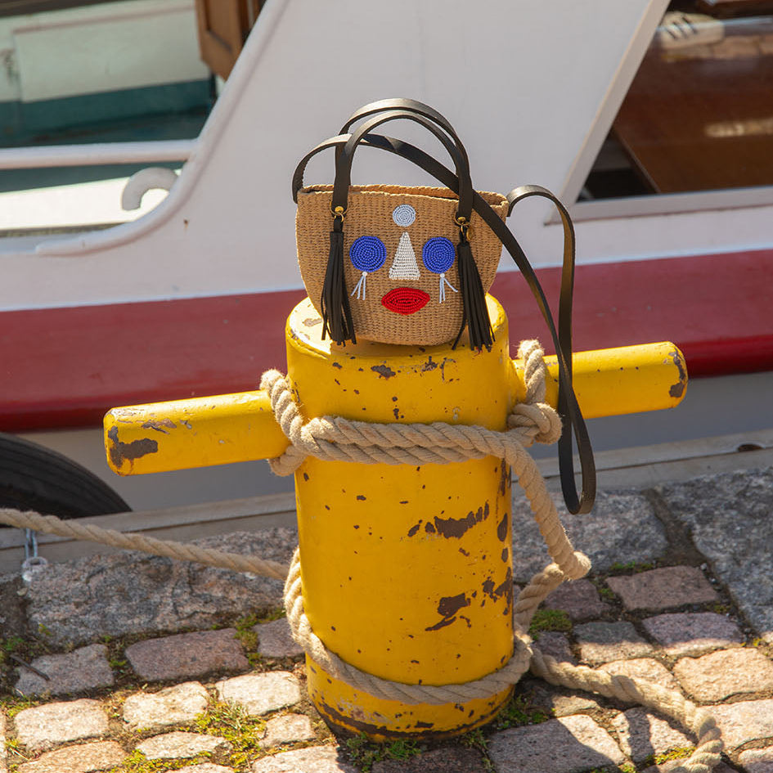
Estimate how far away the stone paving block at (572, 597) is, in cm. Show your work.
Edge pixels: (545, 606), (607, 607)
Actual span ≈ 8.5 cm
Span in pixels = √((607 − 545)² + (607 − 606)²) = 62 px
Focal length ≈ 2220 px
Depth = focal length × actual span ÷ span in pixels = 2220 × 8.5 ÷ 62 = 304.4 cm
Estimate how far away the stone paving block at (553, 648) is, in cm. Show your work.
Edge pixels: (535, 640), (576, 662)
Actual span ≈ 6.1 cm
Span in pixels = √((576 − 535)² + (662 − 640)²) = 47 px
Depth = focal length × actual span ÷ span in pixels = 2220 × 6.1 ÷ 47 = 288.1 cm
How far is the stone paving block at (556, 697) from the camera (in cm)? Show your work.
Edge pixels: (522, 683), (599, 709)
Actual span ≈ 10.2 cm
Span in pixels = √((599 − 522)² + (709 − 683)²) = 81 px
Depth = focal length × actual span ÷ span in pixels = 2220 × 10.2 ÷ 81 = 279.6 cm
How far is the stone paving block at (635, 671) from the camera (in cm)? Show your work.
Edge pixels: (598, 668), (680, 690)
Actual span ≈ 10.8 cm
Span in pixels = √((680 − 598)² + (690 − 668)²) = 85 px
Depth = focal length × actual span ÷ span in pixels = 2220 × 10.8 ÷ 85 = 282.1 cm
